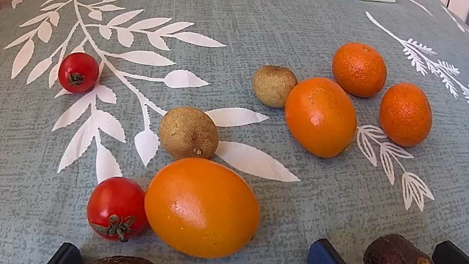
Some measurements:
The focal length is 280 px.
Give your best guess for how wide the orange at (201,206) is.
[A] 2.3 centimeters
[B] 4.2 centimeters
B
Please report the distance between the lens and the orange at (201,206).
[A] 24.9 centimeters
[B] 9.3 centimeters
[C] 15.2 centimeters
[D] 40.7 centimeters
B
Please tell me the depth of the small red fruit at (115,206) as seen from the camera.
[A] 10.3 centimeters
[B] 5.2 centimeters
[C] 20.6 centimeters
A
